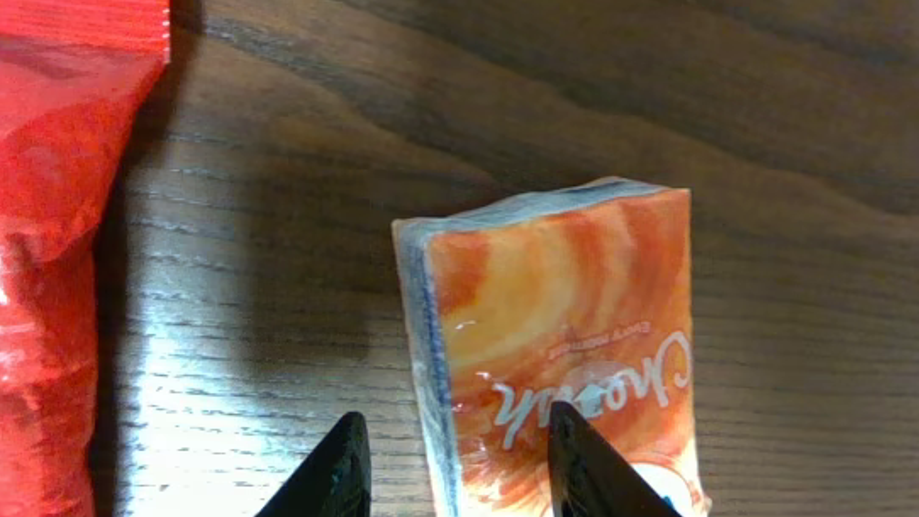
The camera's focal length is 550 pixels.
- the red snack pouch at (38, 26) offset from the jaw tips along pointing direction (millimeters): 13
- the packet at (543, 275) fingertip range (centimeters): 3.6
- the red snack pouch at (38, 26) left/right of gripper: left
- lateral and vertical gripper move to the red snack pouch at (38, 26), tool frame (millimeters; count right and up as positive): -59, 68
